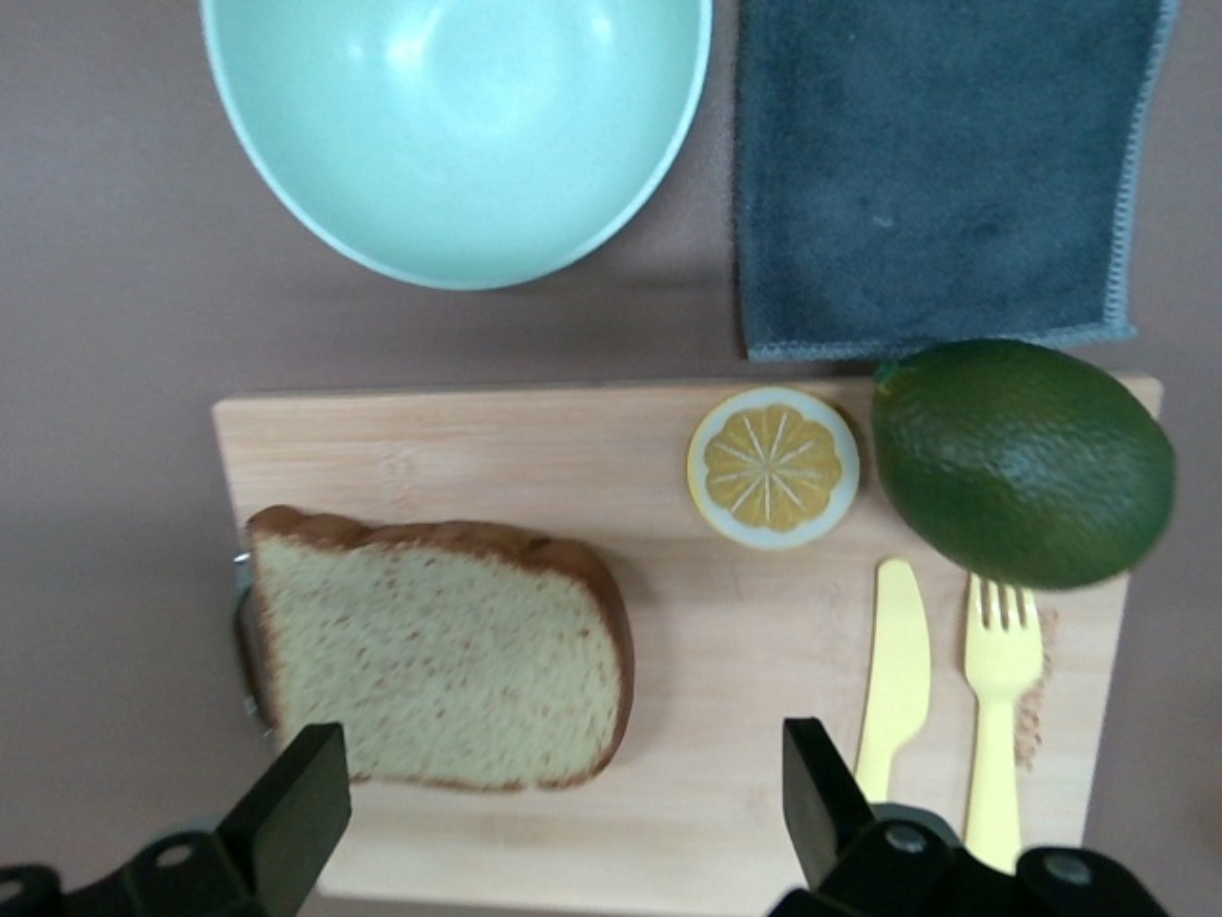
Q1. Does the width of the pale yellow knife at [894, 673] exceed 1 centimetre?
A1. Yes

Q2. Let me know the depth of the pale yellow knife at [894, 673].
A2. Looks like 27.5 centimetres.

